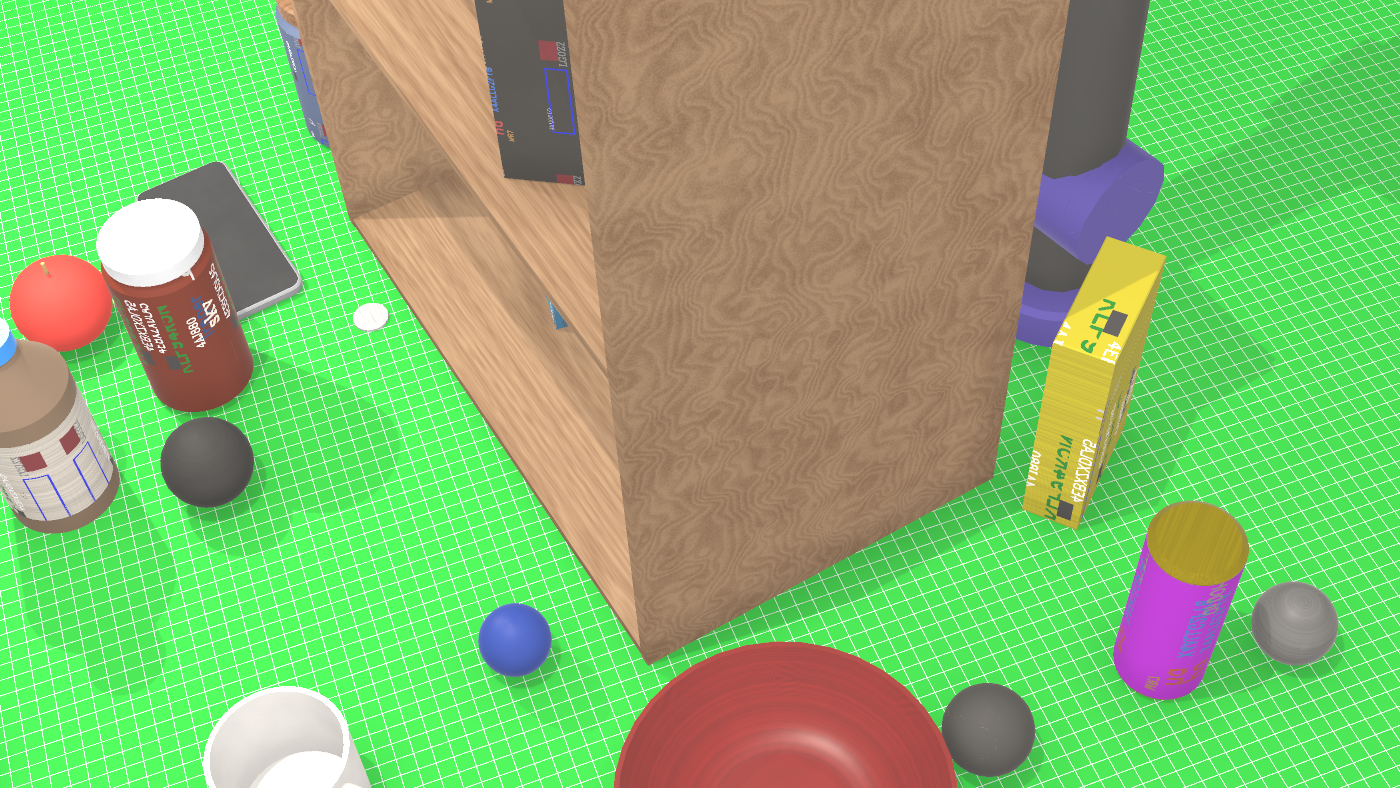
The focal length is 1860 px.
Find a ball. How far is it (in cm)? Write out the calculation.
Pixel: (207, 462)
Edges: (160, 462), (253, 462)
Size in pixels = 253 − 160 = 93 px
Physical size ≈ 5.6 cm
Depth = focal length × physical size / size in pixels = 1860 × 5.6 / 93 = 112.0 cm
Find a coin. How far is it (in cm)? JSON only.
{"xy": [370, 317], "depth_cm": 126.3}
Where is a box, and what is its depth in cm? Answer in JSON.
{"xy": [1091, 380], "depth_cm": 103.0}
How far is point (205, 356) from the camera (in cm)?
117.7
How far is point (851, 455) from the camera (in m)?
1.050
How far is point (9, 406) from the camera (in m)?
1.078
